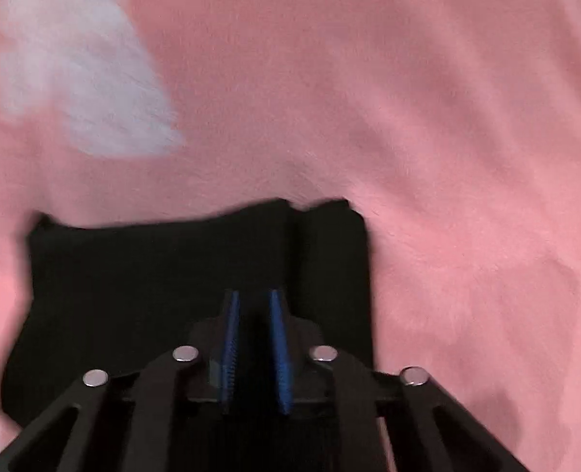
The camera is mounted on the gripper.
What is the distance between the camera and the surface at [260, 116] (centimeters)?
~18.5 centimeters.
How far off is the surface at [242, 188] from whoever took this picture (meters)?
~0.208 meters.
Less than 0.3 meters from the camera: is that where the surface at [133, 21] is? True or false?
True.
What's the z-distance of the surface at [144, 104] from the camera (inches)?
~7.2 inches.
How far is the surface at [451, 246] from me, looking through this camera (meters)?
~0.165 meters.
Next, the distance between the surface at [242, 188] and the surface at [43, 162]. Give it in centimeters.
~20.7 centimeters.
